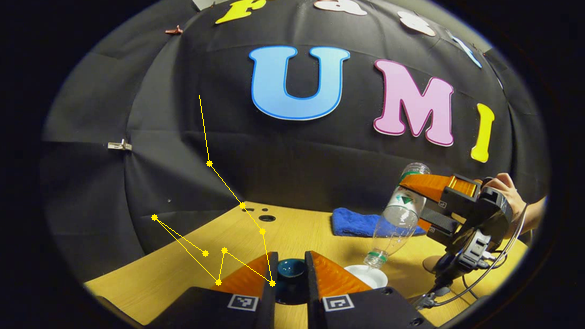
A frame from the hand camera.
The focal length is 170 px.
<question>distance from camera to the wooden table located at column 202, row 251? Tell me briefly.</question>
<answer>Depth: 27 cm.</answer>
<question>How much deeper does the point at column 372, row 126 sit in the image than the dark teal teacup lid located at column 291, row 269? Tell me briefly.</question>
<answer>I'd say 36 cm.</answer>
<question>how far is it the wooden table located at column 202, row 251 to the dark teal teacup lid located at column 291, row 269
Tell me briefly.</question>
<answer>About 26 cm, straight-line.</answer>
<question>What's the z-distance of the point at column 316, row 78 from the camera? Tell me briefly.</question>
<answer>It's 46 cm away.</answer>
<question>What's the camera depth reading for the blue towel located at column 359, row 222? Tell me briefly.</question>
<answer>Roughly 46 cm from the viewpoint.</answer>
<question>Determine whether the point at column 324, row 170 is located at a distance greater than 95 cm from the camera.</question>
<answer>No</answer>
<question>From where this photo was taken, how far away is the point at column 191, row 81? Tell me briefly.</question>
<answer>About 49 cm from the camera.</answer>
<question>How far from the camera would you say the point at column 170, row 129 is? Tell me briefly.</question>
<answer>The depth is 51 cm.</answer>
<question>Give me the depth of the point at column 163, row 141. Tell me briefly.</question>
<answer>Maybe 50 cm.</answer>
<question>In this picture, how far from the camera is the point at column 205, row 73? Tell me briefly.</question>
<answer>The camera is 49 cm from the point at column 205, row 73.</answer>
